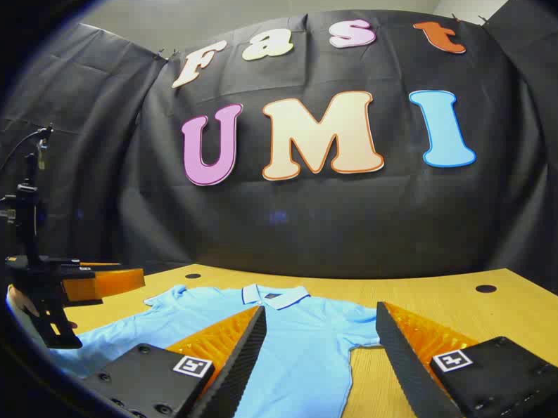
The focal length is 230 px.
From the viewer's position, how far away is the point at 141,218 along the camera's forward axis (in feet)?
2.878

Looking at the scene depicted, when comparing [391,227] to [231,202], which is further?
[231,202]

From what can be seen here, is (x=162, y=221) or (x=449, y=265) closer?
(x=449, y=265)

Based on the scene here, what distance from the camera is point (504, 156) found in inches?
16.13

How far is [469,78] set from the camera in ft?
1.427

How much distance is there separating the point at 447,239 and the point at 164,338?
0.724 metres

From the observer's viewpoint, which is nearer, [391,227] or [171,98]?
[391,227]

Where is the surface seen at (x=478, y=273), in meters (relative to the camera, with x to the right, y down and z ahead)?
(0.537, 0.211, 0.415)

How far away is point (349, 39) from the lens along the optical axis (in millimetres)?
612

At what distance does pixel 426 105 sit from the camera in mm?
508

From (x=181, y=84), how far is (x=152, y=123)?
0.253 m

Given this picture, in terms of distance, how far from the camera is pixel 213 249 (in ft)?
2.525

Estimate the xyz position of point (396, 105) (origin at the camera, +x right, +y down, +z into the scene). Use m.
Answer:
(0.342, -0.367, 0.551)

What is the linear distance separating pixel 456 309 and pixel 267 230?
565mm

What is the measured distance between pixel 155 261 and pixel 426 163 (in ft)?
3.525

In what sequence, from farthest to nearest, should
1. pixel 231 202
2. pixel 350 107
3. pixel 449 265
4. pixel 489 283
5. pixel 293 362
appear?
pixel 231 202 → pixel 350 107 → pixel 449 265 → pixel 489 283 → pixel 293 362

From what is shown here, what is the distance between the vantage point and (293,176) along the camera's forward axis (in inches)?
25.92

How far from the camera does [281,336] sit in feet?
1.023

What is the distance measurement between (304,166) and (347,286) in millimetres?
397

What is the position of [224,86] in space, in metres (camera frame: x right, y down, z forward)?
(-0.248, -0.557, 0.770)

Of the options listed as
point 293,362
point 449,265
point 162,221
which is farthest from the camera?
point 162,221

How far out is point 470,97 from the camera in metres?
0.446

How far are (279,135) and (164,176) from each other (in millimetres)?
516
